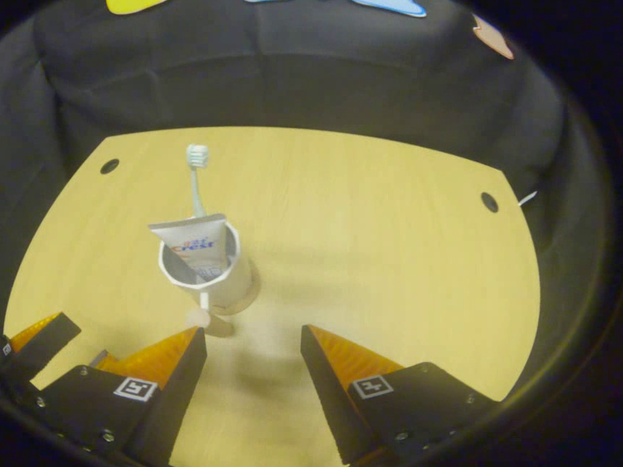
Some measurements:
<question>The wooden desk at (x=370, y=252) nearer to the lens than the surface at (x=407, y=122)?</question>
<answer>Yep</answer>
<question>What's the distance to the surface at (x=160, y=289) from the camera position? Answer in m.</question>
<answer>0.249</answer>
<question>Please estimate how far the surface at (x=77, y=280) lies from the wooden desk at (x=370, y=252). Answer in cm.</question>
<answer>46.3</answer>
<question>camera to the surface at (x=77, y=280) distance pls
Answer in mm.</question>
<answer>223</answer>
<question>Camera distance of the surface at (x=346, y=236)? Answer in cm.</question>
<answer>32.4</answer>
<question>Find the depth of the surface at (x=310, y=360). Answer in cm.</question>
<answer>12.7</answer>
